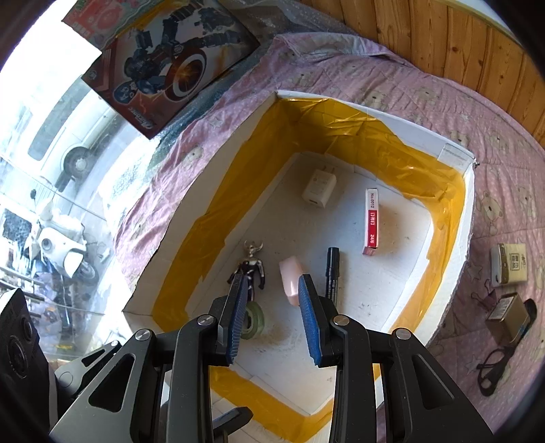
Please report the distance between the lens and pixel (x=241, y=296).
10.3 cm

Please report the distance between the lens and pixel (x=336, y=281).
22.0 cm

Please report the distance between the lens and pixel (x=216, y=274).
28.1 cm

Please report the distance between the lens and pixel (x=183, y=66).
41.7 cm

Please report the distance between the lens and pixel (x=202, y=80).
46.6 cm

